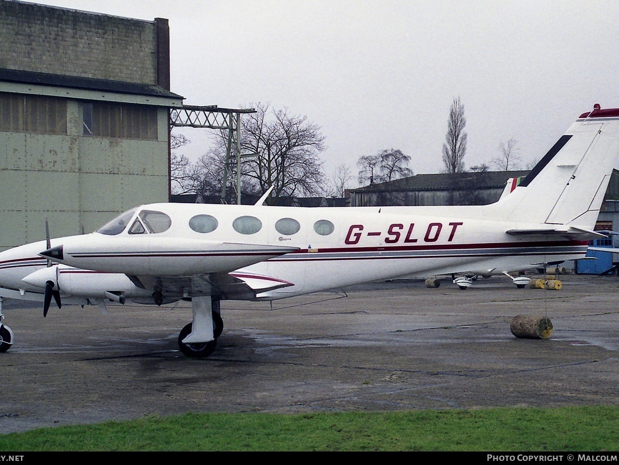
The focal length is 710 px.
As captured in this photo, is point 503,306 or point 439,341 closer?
point 439,341

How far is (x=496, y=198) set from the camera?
225 ft

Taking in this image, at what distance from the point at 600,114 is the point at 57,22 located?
35.9 metres

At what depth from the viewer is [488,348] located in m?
13.5

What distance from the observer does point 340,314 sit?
20900mm

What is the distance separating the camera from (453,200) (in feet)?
250

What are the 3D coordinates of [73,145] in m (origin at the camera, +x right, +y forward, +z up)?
(-13.67, 41.22, 5.01)

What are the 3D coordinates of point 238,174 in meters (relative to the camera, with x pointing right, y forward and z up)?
(-4.29, 42.96, 3.51)

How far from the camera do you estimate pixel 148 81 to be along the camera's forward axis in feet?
149

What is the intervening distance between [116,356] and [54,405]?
425 centimetres

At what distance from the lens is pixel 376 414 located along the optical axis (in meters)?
8.03

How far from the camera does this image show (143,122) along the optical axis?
43.5 meters

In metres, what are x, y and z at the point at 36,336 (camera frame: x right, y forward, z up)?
(-6.21, 16.16, -2.36)

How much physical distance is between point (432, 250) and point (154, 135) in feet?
106

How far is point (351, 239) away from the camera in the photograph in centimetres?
1427

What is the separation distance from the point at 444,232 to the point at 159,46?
1412 inches

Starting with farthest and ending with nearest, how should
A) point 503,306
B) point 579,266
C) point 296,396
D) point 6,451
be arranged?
point 579,266
point 503,306
point 296,396
point 6,451

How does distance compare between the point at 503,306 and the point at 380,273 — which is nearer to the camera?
the point at 380,273

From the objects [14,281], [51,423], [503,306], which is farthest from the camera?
[503,306]

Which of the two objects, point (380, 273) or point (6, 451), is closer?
point (6, 451)

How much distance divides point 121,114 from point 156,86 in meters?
3.81

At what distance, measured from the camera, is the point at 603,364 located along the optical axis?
1138cm

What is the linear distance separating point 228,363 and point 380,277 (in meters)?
3.87
